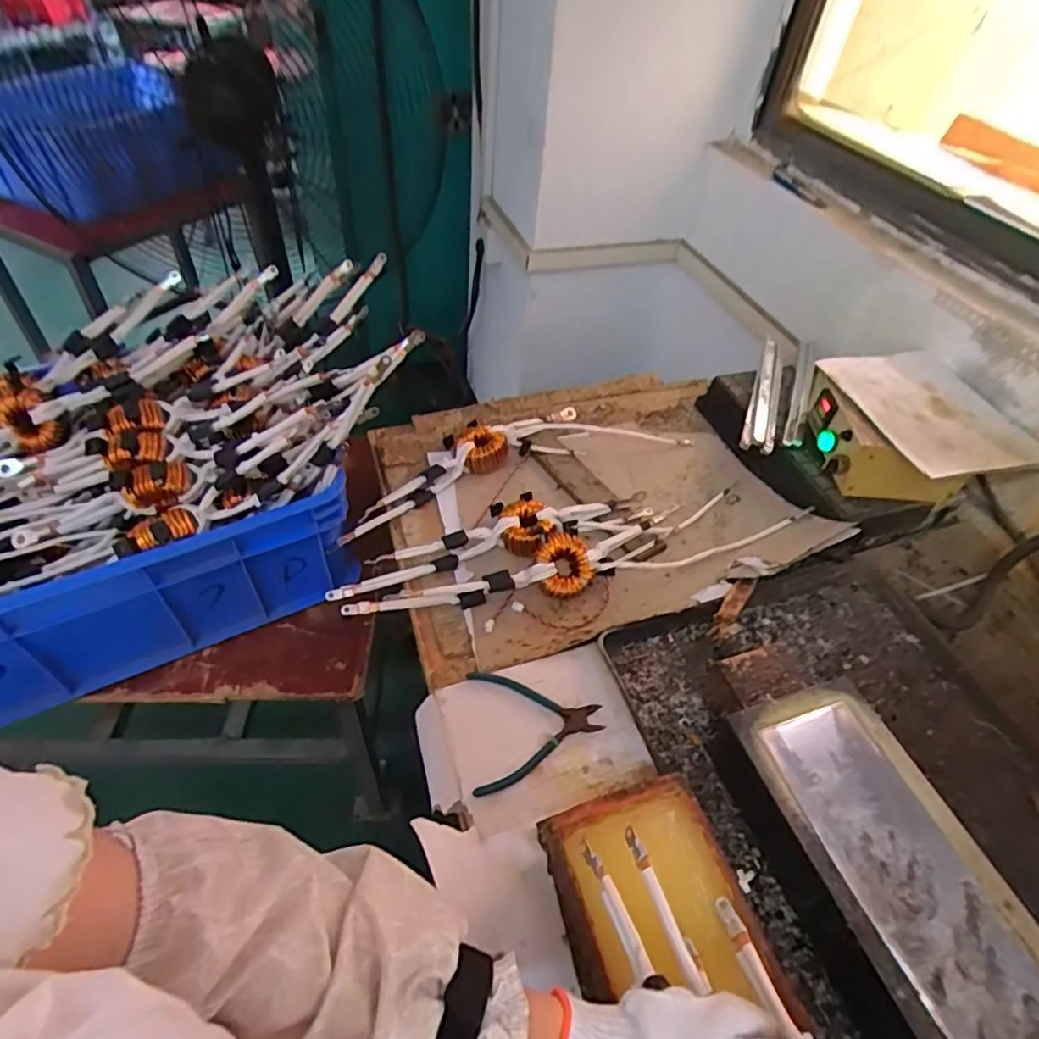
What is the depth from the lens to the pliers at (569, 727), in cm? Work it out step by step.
Edges: (472, 794), (600, 706)
Real size across the view ≈ 15.9 cm
Size in the image = √((600 − 472)² + (794 − 706)²) = 155 px
Focal length ≈ 600 px
Depth = focal length × real size ÷ size in the image = 600 × 15.9 ÷ 155 = 61.5 cm
